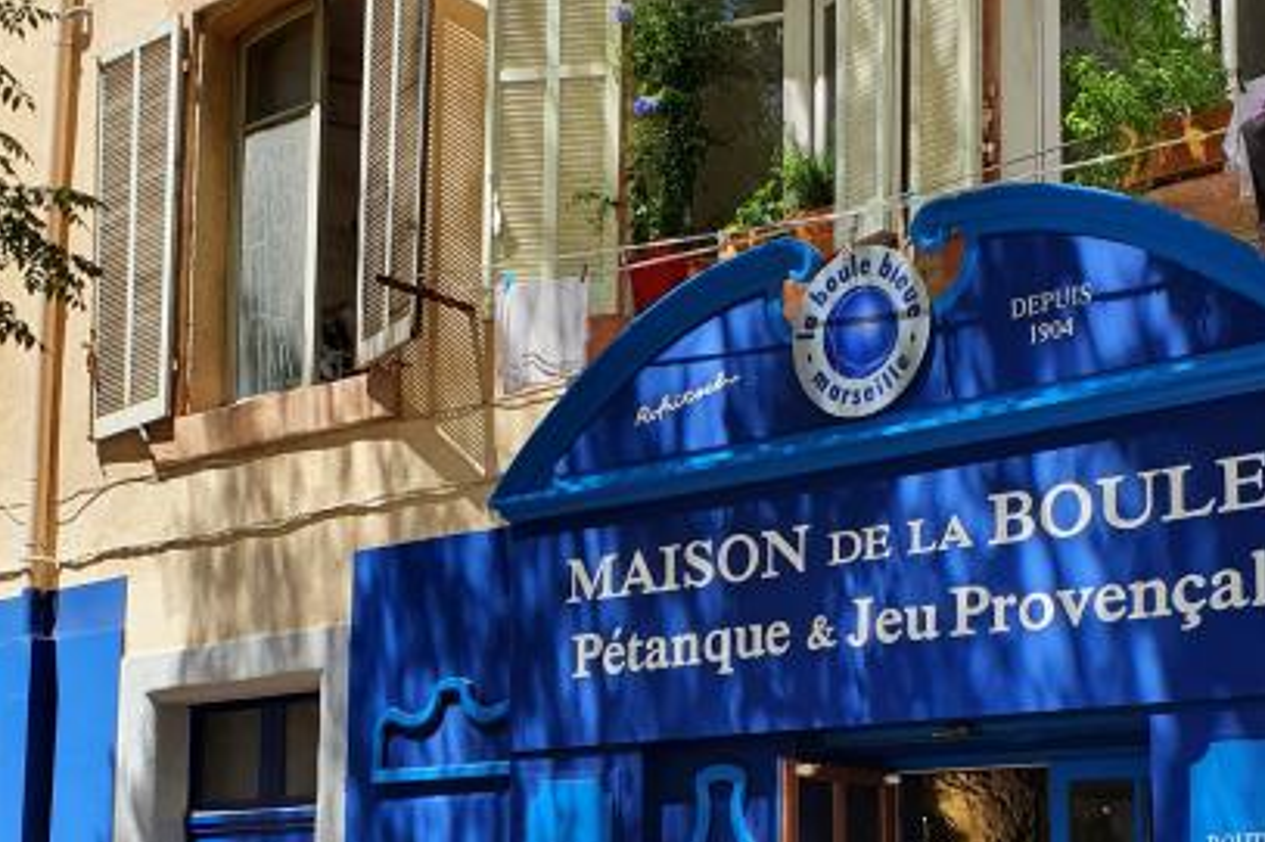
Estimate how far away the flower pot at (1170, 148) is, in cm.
734.4
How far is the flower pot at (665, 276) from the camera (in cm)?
883.6
